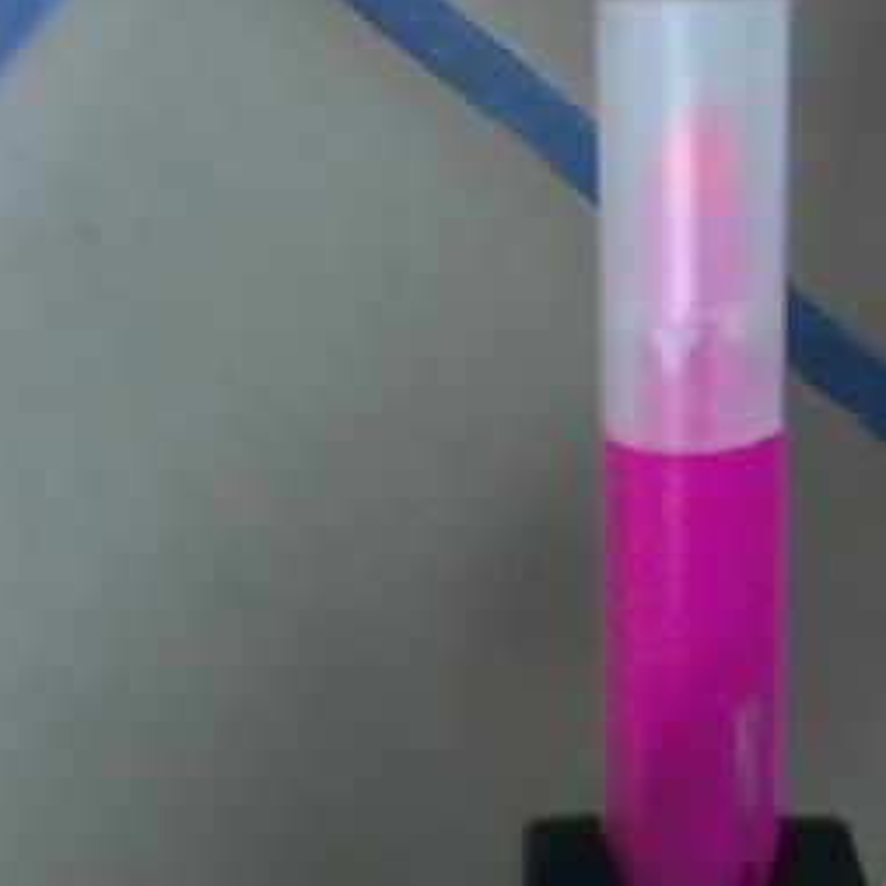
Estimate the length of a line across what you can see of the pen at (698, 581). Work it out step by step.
Real size ≈ 1.6 cm
Edges: (604, 581), (779, 581)
Apparent size = 779 − 604 = 175 px
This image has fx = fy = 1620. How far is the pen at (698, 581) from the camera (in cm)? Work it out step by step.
Distance = focal length × real size ÷ apparent size = 1620 × 1.6 ÷ 175 = 14.8 cm
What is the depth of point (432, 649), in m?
0.270
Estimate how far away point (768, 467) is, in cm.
14.8
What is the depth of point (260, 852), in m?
0.276
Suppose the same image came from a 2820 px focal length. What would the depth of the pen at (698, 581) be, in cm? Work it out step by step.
Distance = focal length × real size ÷ apparent size = 2820 × 1.6 ÷ 175 = 25.8 cm
